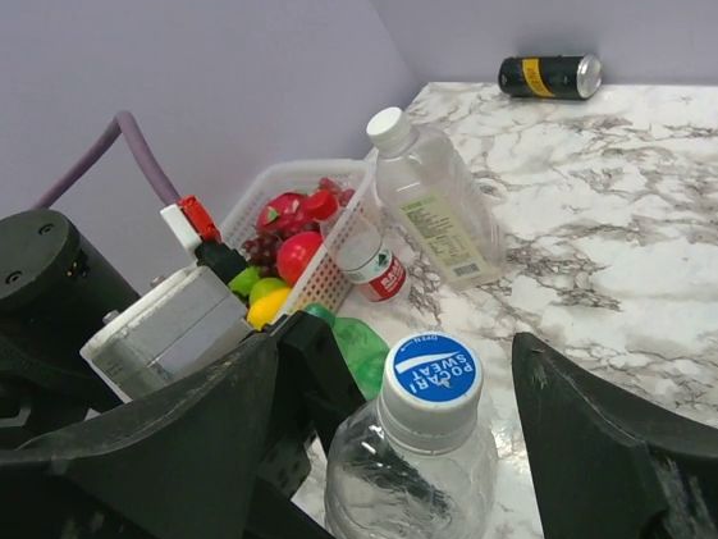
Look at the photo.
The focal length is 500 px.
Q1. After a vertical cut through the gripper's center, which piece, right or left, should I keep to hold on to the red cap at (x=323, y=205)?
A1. left

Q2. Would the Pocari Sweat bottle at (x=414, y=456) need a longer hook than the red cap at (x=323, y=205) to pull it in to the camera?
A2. no

